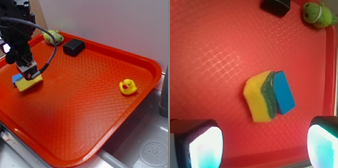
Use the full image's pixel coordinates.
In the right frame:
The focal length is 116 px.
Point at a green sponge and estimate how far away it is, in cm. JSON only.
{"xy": [259, 96], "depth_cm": 13.2}
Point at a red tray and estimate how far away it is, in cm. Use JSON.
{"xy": [208, 42], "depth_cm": 14.3}
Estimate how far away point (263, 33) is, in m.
0.18
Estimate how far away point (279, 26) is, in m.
0.19
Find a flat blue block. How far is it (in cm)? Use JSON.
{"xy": [283, 91], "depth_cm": 17.0}
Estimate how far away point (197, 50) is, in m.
0.14
